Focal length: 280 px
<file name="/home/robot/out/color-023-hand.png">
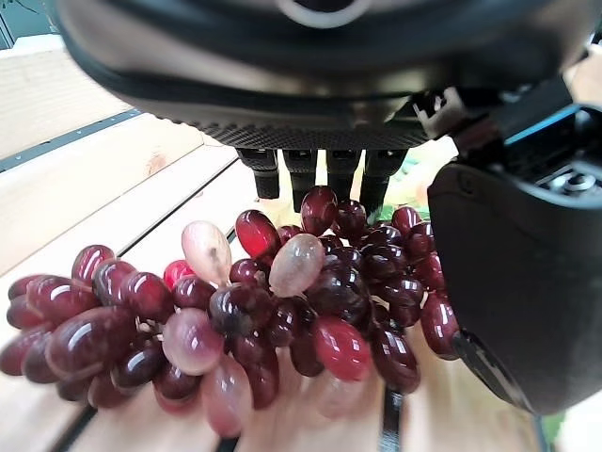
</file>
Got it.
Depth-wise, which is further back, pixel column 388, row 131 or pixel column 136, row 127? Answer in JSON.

{"value": "pixel column 136, row 127"}

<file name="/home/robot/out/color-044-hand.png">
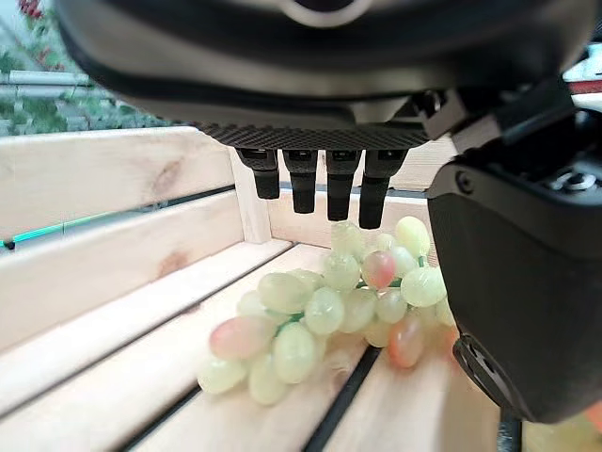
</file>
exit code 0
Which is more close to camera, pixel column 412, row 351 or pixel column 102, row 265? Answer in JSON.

{"value": "pixel column 412, row 351"}

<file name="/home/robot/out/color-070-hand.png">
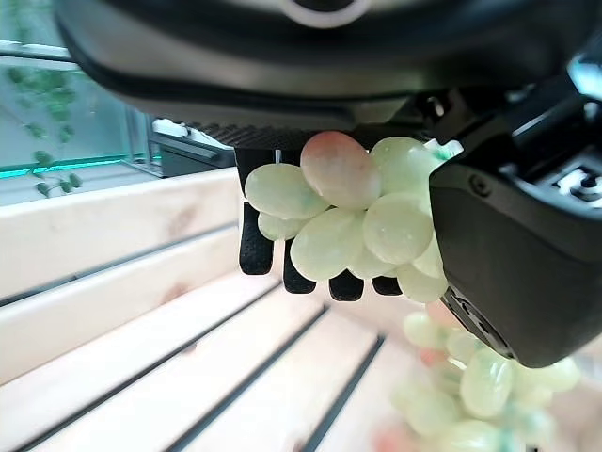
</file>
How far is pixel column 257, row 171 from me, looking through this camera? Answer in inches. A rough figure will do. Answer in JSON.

{"value_in": 4}

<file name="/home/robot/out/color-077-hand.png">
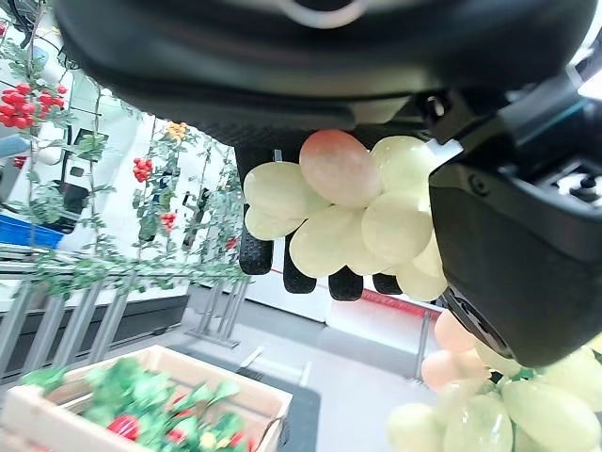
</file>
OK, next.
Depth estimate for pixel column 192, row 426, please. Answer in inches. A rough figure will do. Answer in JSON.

{"value_in": 20}

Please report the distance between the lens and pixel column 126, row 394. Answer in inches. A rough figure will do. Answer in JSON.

{"value_in": 23}

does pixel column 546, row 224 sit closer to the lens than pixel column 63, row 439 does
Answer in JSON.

{"value": true}

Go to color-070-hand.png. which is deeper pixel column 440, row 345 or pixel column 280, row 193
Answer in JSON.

{"value": "pixel column 440, row 345"}

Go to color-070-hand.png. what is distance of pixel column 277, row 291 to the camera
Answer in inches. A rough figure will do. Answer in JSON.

{"value_in": 13}

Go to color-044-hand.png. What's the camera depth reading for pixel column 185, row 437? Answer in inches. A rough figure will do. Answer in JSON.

{"value_in": 5}

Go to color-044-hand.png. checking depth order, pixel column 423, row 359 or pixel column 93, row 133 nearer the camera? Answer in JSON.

{"value": "pixel column 423, row 359"}

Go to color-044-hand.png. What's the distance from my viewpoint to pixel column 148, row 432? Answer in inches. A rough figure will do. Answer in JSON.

{"value_in": 6}

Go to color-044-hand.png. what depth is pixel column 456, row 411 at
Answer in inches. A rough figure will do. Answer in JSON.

{"value_in": 6}

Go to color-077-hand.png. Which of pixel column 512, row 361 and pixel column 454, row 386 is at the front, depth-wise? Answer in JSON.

{"value": "pixel column 512, row 361"}

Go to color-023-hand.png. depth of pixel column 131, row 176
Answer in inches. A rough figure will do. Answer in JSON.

{"value_in": 12}

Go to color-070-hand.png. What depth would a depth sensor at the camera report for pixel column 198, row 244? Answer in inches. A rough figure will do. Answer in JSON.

{"value_in": 13}

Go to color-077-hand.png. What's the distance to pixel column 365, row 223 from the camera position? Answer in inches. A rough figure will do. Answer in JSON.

{"value_in": 3}

